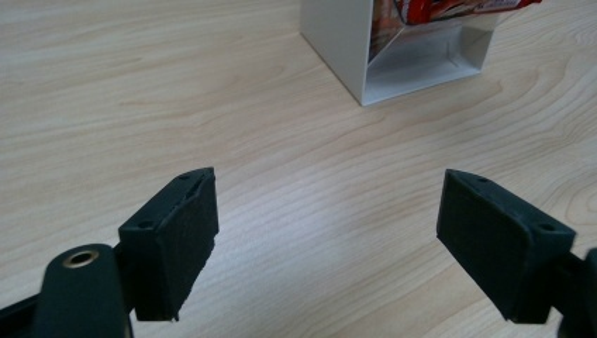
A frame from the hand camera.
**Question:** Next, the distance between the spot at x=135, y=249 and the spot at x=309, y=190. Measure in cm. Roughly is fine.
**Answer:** Approx. 14 centimetres

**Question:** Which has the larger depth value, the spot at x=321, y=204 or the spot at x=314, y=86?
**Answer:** The spot at x=314, y=86

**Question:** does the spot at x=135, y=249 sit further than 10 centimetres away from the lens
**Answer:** No

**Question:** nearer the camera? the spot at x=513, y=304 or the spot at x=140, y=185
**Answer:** The spot at x=513, y=304

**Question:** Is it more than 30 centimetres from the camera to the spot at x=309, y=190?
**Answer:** No

